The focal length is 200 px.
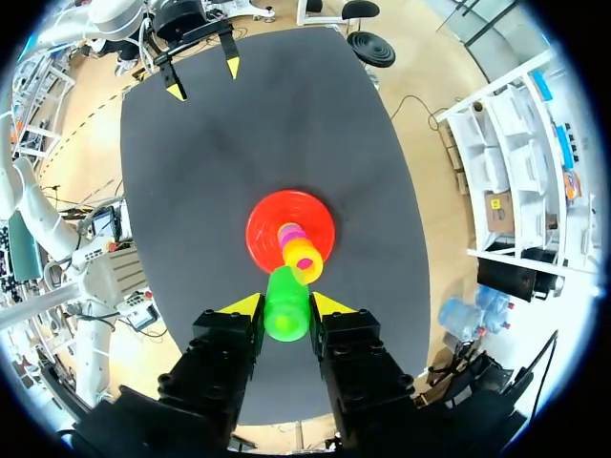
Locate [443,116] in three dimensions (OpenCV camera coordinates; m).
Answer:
(1.115, -0.794, 1.040)

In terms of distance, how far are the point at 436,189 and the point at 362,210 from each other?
118.2cm

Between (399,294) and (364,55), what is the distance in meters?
1.111

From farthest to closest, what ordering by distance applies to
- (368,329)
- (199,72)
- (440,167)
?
(440,167), (199,72), (368,329)

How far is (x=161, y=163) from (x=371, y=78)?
1.469 metres

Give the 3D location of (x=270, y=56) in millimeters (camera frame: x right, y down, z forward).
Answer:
(-58, -418, 377)

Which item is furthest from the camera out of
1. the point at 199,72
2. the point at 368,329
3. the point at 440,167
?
the point at 440,167

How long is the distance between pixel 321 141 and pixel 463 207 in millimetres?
1496

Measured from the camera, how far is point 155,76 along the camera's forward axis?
0.363m

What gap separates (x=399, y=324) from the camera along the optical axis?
0.413 metres

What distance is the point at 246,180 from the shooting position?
0.391 m

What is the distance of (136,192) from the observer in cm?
38.1

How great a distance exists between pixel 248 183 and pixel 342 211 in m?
0.196

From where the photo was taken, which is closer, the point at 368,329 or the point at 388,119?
the point at 368,329

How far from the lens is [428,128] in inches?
45.07

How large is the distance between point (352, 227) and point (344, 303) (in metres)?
0.169

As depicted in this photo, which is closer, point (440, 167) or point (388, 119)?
point (388, 119)

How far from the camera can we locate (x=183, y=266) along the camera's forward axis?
39.2 cm

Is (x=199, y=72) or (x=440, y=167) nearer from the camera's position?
(x=199, y=72)

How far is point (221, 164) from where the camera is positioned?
38.8 centimetres

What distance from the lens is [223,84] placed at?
1.239 feet

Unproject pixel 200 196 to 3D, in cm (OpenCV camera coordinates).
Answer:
(-19.6, -5.6, 38.9)

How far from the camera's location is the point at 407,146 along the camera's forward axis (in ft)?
3.780
